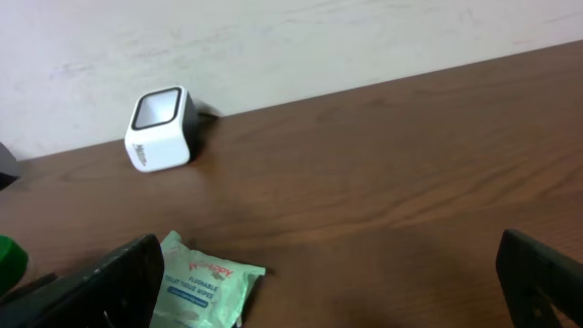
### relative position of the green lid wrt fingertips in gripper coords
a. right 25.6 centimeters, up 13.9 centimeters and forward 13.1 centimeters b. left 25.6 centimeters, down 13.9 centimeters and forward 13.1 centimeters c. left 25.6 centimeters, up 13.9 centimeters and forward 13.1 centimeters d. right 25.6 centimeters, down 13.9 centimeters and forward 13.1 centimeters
b.

